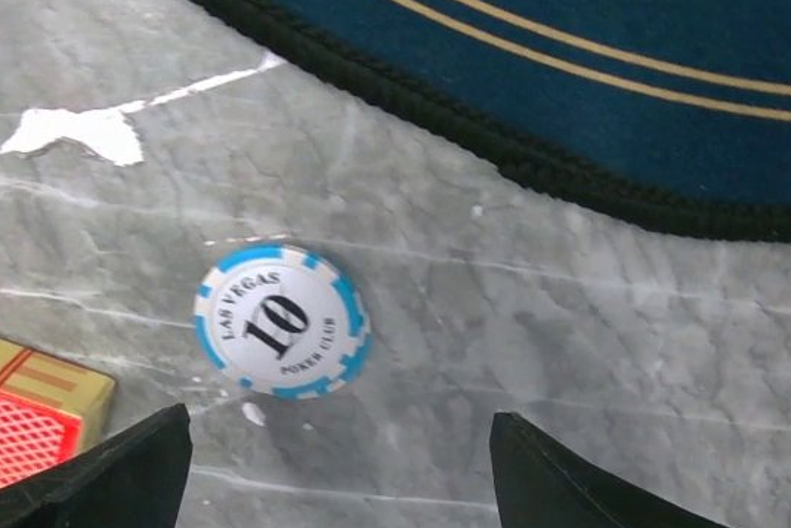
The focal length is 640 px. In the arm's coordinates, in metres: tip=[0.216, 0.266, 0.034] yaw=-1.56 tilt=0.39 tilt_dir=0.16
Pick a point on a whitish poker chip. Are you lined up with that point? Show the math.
Whitish poker chip: pixel (283, 324)
Spot straight below the gripper: (344, 382)
Error right in the image ≈ -0.014 m
Error up in the image ≈ 0.017 m
Image right, in the arm's axes = (cos(yaw), sin(yaw)) = (cos(-1.56), sin(-1.56)) = (0.011, -1.000)
Image up, in the arm's axes = (-sin(yaw), cos(yaw)) = (1.000, 0.011)
Move = error right * image right + error up * image up = -0.014 * (0.011, -1.000) + 0.017 * (1.000, 0.011) = (0.017, 0.014) m
Goal = tip + move = (0.216, 0.266) + (0.017, 0.014) = (0.233, 0.280) m
Distance to move = sqrt(0.017^2 + 0.014^2) = 0.022 m
Lined up (within 0.02 m)? 0.022 >= 0.02, so no
